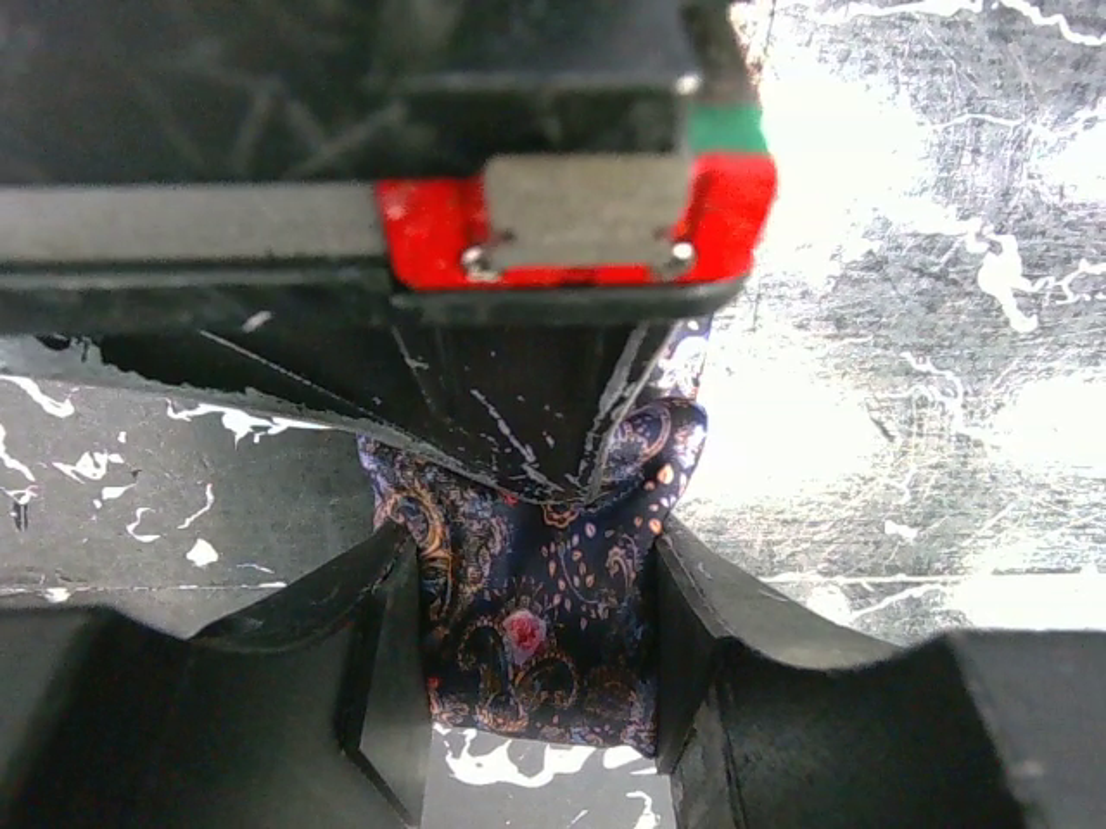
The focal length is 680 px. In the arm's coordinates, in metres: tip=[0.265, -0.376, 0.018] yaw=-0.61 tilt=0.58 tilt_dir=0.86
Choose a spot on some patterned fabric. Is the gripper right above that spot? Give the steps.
Patterned fabric: pixel (540, 613)
Where the gripper would land: (546, 508)
Error right in the image ≈ -0.003 m
Error up in the image ≈ -0.005 m
Image right, in the arm's axes = (cos(yaw), sin(yaw)) = (cos(-0.61), sin(-0.61)) = (0.820, -0.573)
Image up, in the arm's axes = (-sin(yaw), cos(yaw)) = (0.573, 0.820)
Move = error right × image right + error up × image up = -0.003 × (0.820, -0.573) + (-0.005) × (0.573, 0.820) = (-0.005, -0.002) m
Target = tip + move = (0.265, -0.376) + (-0.005, -0.002) = (0.260, -0.378) m
Length of the move = √((-0.005)² + (-0.002)²) = 0.005 m
Lined up (within 0.02 m)? 0.005 < 0.02, so yes
